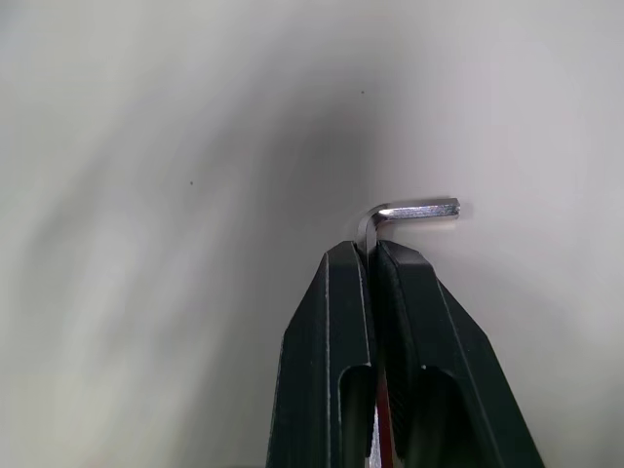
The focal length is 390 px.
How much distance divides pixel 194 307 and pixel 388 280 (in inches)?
2.13

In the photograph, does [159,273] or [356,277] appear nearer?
[356,277]

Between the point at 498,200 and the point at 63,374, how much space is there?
0.405 feet

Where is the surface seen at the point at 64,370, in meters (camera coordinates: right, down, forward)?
(-0.064, 0.036, 0.100)

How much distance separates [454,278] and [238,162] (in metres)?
0.07

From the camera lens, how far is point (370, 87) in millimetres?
121

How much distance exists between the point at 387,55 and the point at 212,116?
61 millimetres

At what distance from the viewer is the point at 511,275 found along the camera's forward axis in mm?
95

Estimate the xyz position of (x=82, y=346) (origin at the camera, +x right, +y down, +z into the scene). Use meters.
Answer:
(-0.060, 0.030, 0.102)

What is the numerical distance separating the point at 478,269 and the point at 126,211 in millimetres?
100

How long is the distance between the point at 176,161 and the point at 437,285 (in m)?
0.09

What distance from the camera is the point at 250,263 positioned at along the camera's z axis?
10.6 centimetres

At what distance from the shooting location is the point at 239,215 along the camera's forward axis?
0.366 ft

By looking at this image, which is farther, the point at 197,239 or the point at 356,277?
the point at 197,239

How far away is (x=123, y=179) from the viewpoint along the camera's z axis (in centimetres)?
12.0

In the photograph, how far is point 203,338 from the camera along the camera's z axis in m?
0.10

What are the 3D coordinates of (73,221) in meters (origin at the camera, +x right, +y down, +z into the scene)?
(-0.071, -0.004, 0.116)

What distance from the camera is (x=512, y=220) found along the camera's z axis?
100 millimetres

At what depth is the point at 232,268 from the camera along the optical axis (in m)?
0.11

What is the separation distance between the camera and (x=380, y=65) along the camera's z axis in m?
0.12
